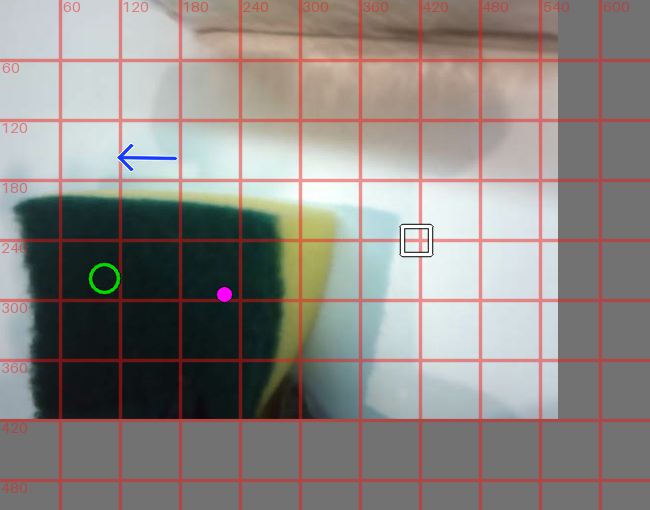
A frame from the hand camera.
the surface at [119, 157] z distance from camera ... 13.7 cm
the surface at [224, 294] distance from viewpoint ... 9.0 cm
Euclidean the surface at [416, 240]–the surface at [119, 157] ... 9.2 cm
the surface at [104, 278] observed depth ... 10.8 cm
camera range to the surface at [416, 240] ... 8.8 cm
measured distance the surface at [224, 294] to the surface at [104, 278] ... 3.5 cm
